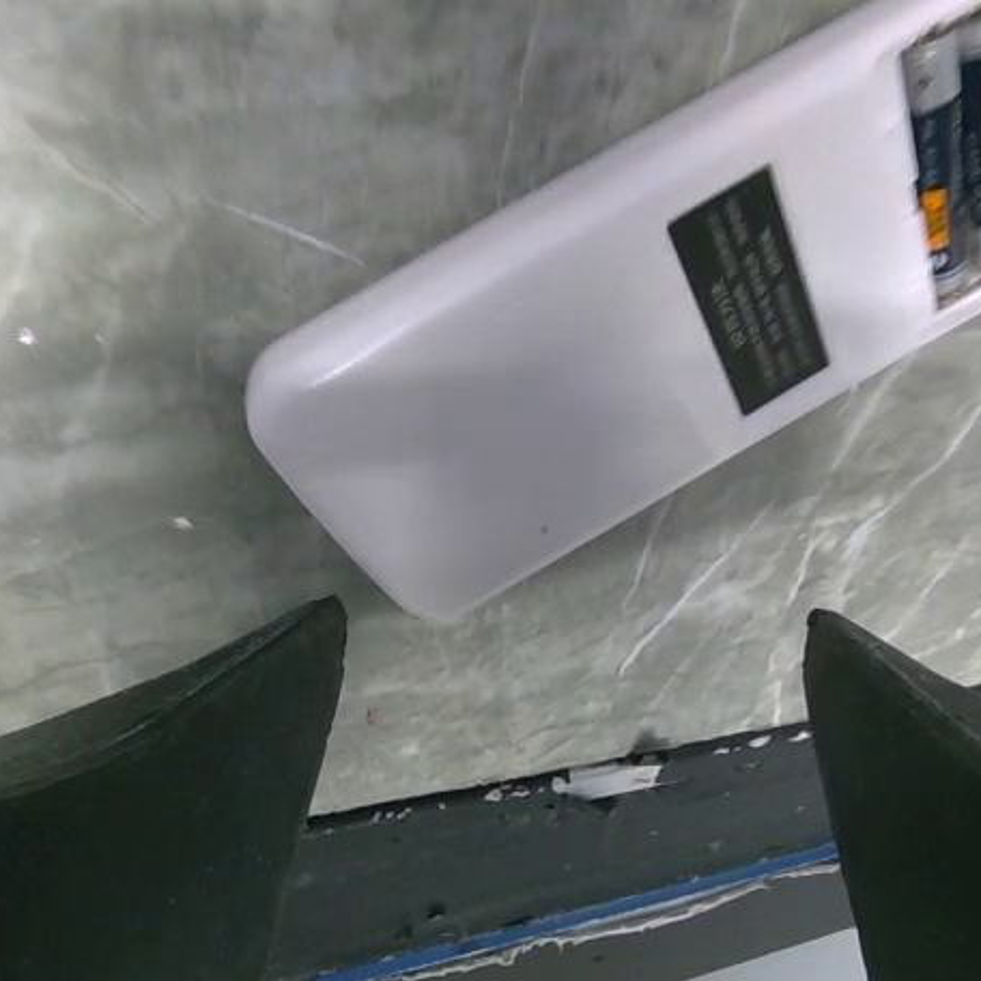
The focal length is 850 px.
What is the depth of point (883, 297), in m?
0.136
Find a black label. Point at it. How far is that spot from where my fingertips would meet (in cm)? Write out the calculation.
Where the fingertips would meet: pixel (572, 622), depth ~ 14.9 cm
Black label: pixel (730, 242), depth ~ 12.1 cm
Forward = object depth - fingertip depth = 12.1 - 14.9 = -2.8 cm
Right of the fingertips ~ 2.4 cm
Down from the fingertips ~ -5.8 cm
Distance = sqrt(forward**2 + right**2 + down**2) = sqrt((-2.8)**2 + 2.4**2 + (-5.8)**2) = 6.9 cm
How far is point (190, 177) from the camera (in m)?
0.109
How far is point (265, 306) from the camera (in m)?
0.122
